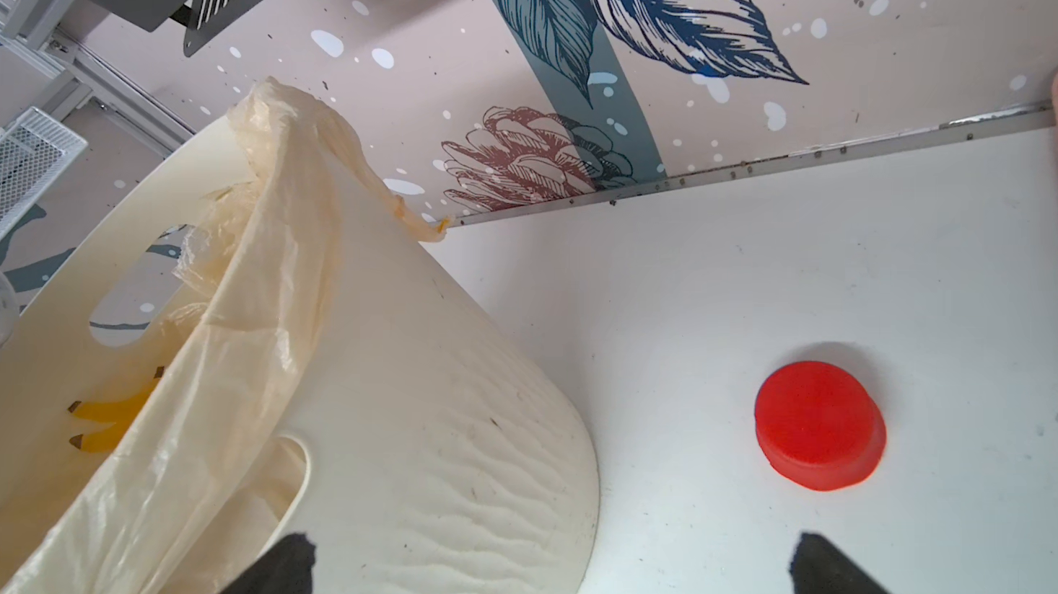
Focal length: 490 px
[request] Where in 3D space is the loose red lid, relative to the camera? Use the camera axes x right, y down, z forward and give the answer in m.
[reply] [0.162, 0.079, 0.290]
